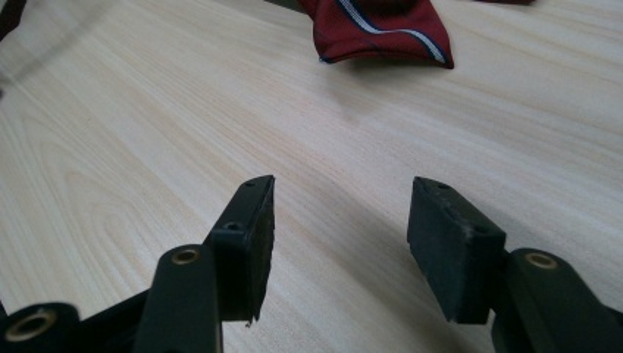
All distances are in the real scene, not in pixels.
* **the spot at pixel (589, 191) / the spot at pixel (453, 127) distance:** 0.05m
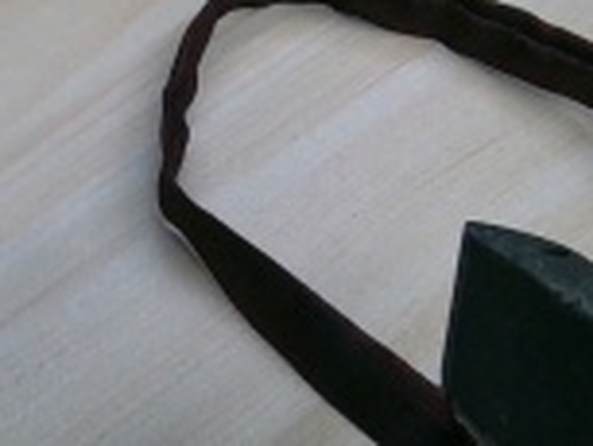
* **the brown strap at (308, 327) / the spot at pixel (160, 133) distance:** 0.05m
